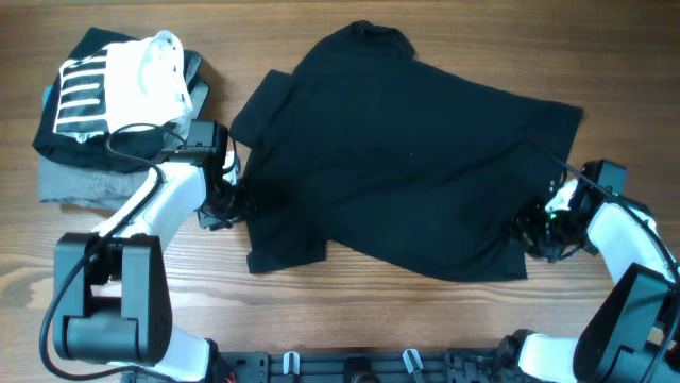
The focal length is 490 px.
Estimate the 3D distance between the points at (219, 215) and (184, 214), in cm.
19.7
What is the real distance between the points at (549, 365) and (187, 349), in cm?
45.3
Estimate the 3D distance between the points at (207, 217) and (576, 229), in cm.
57.7
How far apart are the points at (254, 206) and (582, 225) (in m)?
0.492
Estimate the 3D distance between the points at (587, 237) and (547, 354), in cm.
18.8
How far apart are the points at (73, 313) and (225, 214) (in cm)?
35.3
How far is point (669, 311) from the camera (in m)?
0.466
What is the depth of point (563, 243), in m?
0.751
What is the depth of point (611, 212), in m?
0.597
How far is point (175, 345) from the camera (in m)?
0.578
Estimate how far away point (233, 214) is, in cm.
80.1
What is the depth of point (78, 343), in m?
0.447
